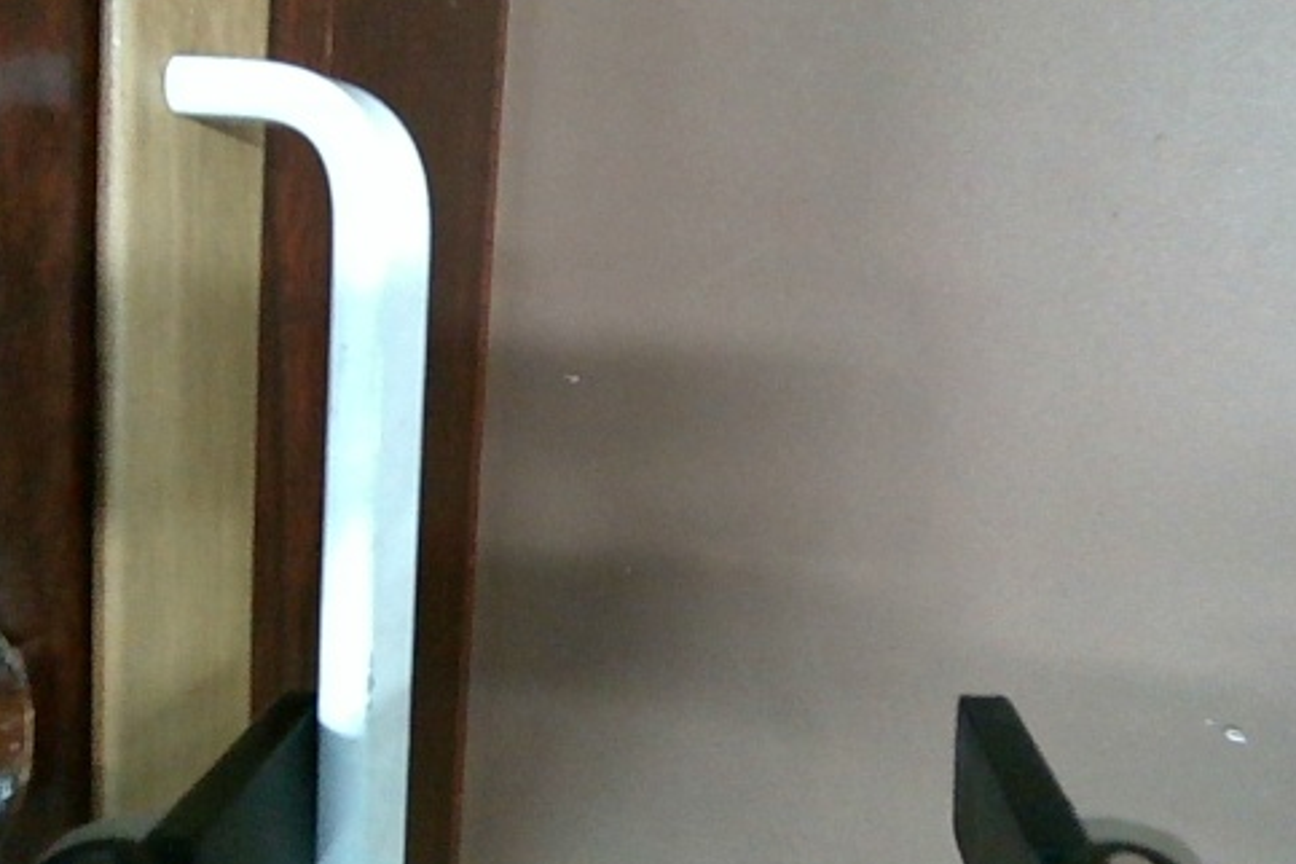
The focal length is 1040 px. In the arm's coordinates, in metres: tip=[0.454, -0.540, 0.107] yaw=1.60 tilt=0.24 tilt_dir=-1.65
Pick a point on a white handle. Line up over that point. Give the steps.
White handle: pixel (379, 199)
Where the gripper would land: (779, 564)
Offset right in the picture ~ -0.024 m
Offset up in the picture ~ 0.085 m
Picture right, in the arm's axes = (cos(yaw), sin(yaw)) = (cos(1.60), sin(1.60)) = (-0.029, 1.000)
Picture up, in the arm's axes = (-sin(yaw), cos(yaw)) = (-1.000, -0.029)
Move = offset right * picture right + offset up * picture up = -0.024 * (-0.029, 1.000) + 0.085 * (-1.000, -0.029) = (-0.084, -0.026) m
Target = tip + move = (0.454, -0.540) + (-0.084, -0.026) = (0.370, -0.566) m
Length of the move = sqrt((-0.084)**2 + (-0.026)**2) = 0.088 m
Lined up before moving (within 0.02 m)? 0.088 >= 0.02, so no
